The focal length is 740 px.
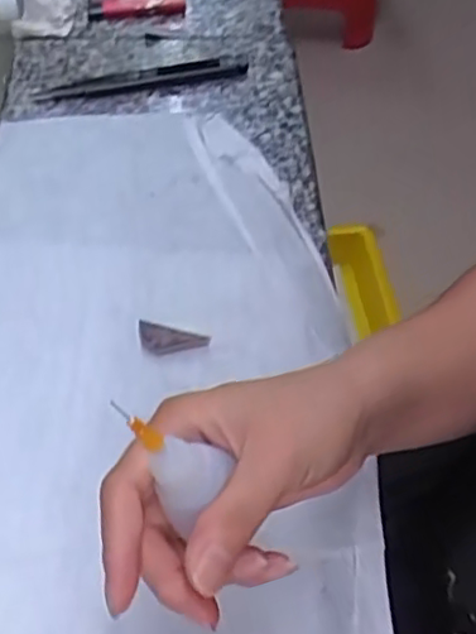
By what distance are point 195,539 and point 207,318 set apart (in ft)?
0.616

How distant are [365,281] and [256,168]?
1.065m

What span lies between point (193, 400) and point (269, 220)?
22.2cm

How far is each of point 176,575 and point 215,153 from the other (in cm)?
32.7

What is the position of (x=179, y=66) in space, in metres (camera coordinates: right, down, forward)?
(-0.044, -0.188, 0.562)

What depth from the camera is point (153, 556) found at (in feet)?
0.830

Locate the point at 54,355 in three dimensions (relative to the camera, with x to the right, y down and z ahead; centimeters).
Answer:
(-9.9, 2.1, 39.4)

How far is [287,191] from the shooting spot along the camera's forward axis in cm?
49.6

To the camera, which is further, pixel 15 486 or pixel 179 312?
pixel 179 312

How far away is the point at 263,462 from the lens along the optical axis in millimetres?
260

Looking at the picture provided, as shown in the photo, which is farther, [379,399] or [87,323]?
[87,323]

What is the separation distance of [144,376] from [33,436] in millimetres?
66

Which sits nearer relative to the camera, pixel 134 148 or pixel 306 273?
pixel 306 273

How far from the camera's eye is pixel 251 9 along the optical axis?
65.4cm

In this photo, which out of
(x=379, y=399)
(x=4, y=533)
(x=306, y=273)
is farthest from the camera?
(x=306, y=273)

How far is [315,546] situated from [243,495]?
11.1 cm

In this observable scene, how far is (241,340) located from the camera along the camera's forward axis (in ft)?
1.350

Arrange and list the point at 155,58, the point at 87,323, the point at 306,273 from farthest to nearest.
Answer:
the point at 155,58
the point at 306,273
the point at 87,323

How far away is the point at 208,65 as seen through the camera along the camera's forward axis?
568 millimetres

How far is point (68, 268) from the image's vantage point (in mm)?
427

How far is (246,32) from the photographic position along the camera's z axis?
0.623 meters

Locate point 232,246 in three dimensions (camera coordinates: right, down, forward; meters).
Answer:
(-0.004, -0.043, 0.458)

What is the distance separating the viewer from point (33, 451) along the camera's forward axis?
362 mm
